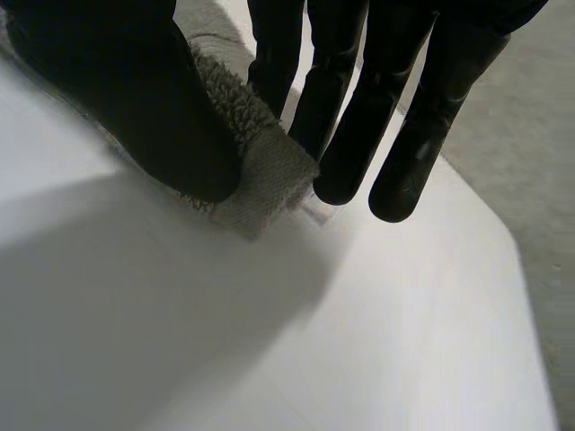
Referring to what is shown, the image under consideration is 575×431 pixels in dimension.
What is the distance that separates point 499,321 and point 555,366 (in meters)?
0.454

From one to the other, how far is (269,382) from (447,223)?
0.283 m

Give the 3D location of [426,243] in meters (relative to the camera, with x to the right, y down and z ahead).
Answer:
(0.115, 0.025, 0.287)

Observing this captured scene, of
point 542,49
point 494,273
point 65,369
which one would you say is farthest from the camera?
point 542,49

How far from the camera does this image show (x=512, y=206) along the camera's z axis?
0.554 m

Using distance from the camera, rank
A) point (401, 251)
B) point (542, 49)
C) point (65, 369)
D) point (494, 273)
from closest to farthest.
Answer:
point (65, 369) → point (401, 251) → point (494, 273) → point (542, 49)

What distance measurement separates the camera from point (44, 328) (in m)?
0.103

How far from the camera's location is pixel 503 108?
51.8 centimetres

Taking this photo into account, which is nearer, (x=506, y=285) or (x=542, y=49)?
(x=506, y=285)

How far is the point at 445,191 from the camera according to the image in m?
0.436

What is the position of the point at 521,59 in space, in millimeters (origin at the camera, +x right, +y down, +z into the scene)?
(332, -214, 491)

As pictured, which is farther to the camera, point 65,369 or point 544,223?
point 544,223

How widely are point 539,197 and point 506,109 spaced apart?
14.2 cm

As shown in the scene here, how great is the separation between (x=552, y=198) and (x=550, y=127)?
0.348 ft

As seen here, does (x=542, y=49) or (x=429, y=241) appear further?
(x=542, y=49)

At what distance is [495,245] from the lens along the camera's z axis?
0.436 meters

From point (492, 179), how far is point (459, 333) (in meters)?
0.400

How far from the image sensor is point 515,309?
1.122 ft

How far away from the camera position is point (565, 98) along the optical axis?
1.581 ft

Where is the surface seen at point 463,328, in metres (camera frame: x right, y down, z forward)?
(0.127, 0.082, 0.249)

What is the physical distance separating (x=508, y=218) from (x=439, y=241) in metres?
0.337

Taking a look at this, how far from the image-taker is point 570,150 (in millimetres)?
498

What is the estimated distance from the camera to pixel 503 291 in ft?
1.148
